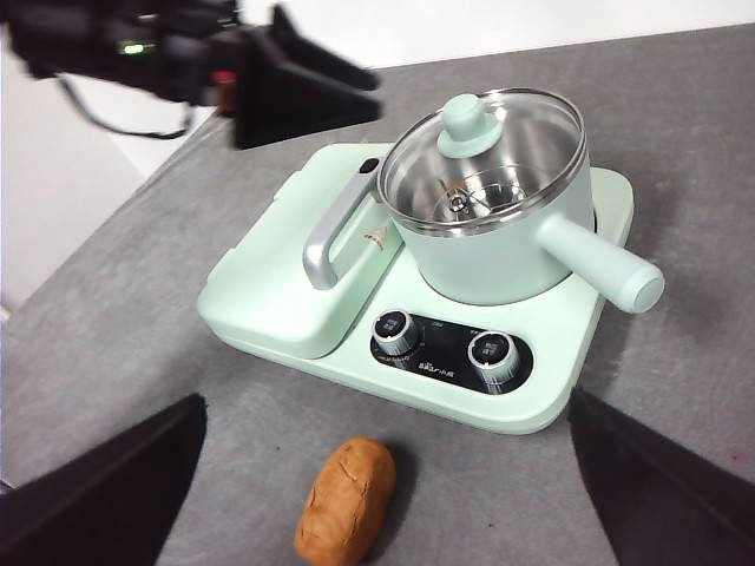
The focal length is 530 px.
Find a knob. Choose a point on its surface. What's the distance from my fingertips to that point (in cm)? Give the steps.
Where the fingertips would meet: at (391, 409), depth ≈ 12.3 cm
Knob: at (394, 329), depth ≈ 41.3 cm
Forward = object depth - fingertip depth = 41.3 - 12.3 = 29.0 cm
Right of the fingertips ≈ 0.5 cm
Down from the fingertips ≈ 0.8 cm
Total distance = √(forward² + right² + down²) = √(29.0² + 0.5² + 0.8²) = 29.0 cm
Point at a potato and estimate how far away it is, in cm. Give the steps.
Position in the image: (339, 527)
Opposite edges: (311, 491), (382, 516)
Size in pixels = √((382 - 311)² + (516 - 491)²) = 75 px
True size ≈ 5.4 cm
Distance from the camera = focal length · true size / size in pixels = 530 · 5.4 / 75 = 38.2 cm
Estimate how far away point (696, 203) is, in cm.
47.7
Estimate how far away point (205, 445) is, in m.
0.508
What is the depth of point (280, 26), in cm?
33.9
